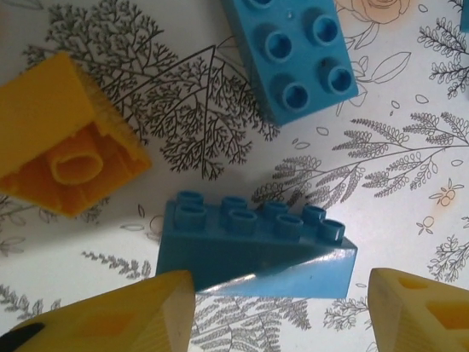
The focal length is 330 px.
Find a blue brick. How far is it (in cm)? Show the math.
Location: (257, 243)
Edge pixels: (161, 237), (354, 261)
Size in pixels = sqrt((354 - 161)**2 + (261 - 237)**2) = 194 px
Physical size ~ 6.2 cm
Distance = focal length * physical size / size in pixels = 330 * 6.2 / 194 = 10.5 cm
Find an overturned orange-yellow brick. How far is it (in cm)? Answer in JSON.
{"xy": [63, 145], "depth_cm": 9.0}
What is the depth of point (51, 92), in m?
0.09
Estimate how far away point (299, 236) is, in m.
0.11
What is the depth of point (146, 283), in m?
0.08
